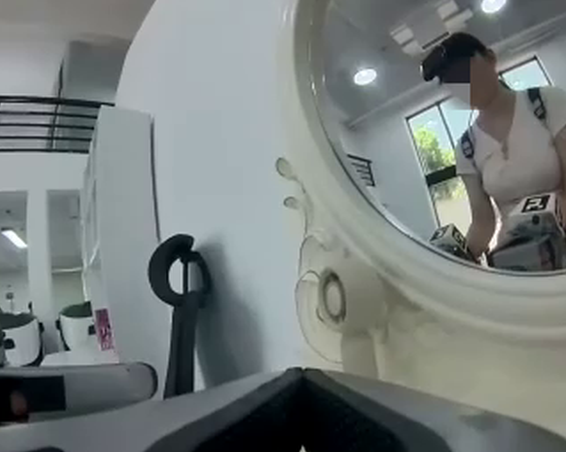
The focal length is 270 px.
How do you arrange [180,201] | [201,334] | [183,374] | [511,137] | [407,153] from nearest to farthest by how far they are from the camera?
1. [511,137]
2. [407,153]
3. [183,374]
4. [201,334]
5. [180,201]

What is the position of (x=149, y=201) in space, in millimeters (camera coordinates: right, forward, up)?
(-602, 1161, 116)

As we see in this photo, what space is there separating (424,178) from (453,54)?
149 millimetres

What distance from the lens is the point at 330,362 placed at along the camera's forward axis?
1.111 feet

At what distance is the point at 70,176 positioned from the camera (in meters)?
2.75

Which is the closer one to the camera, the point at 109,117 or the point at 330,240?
the point at 330,240

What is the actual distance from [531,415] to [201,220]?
790 mm

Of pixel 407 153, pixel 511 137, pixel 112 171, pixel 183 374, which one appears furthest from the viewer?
pixel 112 171

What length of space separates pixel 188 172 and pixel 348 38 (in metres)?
0.64

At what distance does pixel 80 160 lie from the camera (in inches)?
113.65

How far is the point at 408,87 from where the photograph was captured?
0.932 ft

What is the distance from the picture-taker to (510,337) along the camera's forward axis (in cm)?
17.1

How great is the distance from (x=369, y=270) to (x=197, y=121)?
0.72 meters

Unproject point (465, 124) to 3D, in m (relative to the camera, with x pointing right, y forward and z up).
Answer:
(0.189, 0.237, 0.109)

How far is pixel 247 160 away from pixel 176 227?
527mm

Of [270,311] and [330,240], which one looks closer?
[330,240]

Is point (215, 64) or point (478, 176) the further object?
point (215, 64)

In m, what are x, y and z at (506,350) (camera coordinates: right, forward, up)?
(0.197, 0.178, -0.109)

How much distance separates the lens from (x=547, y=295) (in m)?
0.15

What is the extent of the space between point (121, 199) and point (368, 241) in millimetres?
1125

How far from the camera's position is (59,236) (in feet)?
11.73

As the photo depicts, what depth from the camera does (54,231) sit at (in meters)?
3.45

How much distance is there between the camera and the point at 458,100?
0.792 feet
